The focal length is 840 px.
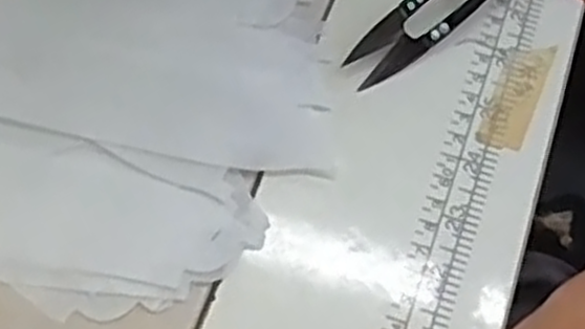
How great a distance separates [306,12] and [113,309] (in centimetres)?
14.5

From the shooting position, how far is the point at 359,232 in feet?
1.07

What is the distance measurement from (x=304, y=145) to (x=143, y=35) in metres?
0.08

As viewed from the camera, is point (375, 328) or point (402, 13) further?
point (402, 13)

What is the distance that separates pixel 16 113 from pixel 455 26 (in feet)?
0.59

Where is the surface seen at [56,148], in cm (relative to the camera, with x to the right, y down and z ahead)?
(-9.2, -0.7, 34.1)

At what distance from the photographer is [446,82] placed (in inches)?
13.71

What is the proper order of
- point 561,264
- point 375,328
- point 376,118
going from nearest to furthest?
point 375,328 < point 376,118 < point 561,264

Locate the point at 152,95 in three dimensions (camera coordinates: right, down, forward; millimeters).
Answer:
(-56, -28, 346)

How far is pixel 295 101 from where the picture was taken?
344 millimetres

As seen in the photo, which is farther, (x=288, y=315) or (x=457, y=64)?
(x=457, y=64)

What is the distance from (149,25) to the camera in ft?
1.17

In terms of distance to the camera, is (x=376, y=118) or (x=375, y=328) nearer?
(x=375, y=328)

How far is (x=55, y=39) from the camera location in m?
0.35

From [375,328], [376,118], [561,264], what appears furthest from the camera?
[561,264]

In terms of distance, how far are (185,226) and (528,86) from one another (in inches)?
5.94

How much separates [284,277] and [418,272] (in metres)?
0.05

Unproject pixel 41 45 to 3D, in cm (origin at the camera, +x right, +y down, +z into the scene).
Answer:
(-10.1, -4.9, 35.1)

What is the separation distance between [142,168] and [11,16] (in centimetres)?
8.4

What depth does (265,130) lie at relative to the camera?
1.117ft

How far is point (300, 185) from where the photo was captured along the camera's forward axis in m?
0.33

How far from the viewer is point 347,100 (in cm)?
34.5

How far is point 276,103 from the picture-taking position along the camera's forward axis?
0.34m
